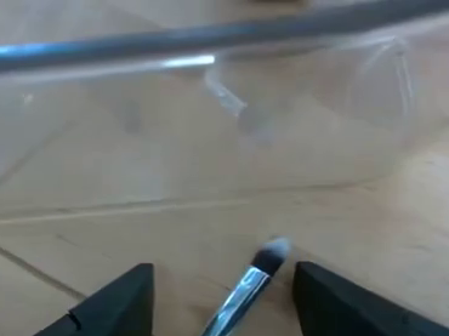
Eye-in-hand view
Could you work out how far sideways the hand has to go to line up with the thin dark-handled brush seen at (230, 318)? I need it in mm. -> left: 1 millimeter
